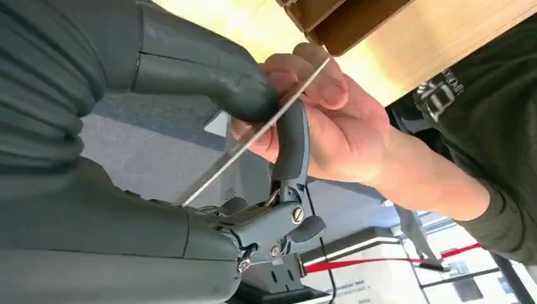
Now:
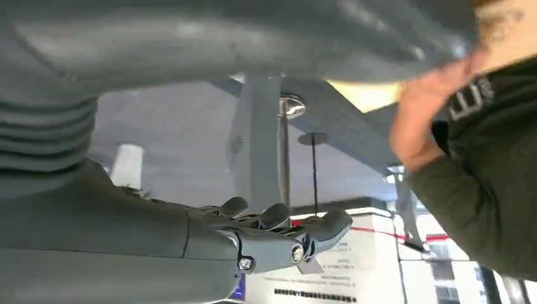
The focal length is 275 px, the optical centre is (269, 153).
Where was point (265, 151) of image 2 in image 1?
[260, 197]
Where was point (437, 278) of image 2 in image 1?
[464, 299]
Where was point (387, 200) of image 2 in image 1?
[391, 226]
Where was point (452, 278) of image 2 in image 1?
[479, 295]
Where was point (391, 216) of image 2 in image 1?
[400, 242]
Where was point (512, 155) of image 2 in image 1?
[499, 140]
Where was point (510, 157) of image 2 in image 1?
[498, 142]
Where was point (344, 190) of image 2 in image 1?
[345, 224]
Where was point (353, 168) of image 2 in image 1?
[349, 199]
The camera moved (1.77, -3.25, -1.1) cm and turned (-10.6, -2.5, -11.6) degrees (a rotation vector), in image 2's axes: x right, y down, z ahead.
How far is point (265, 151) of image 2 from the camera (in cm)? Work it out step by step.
Match in image 1: (260, 197)
Lens distortion: small
With the camera's turn undone = (260, 197) rotated by (10.6, 2.5, 11.6) degrees = (269, 145)
Shift in y = 145 - 151 = -6 px, too small to triangulate
Depth by eye ≈ 136.5 cm
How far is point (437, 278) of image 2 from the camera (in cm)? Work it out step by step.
Match in image 1: (464, 299)
Lens distortion: small
With the camera's turn undone = (464, 299) rotated by (10.6, 2.5, 11.6) degrees = (437, 276)
Shift in y = 276 - 278 = -2 px, too small to triangulate
Depth by eye ≈ 444.3 cm
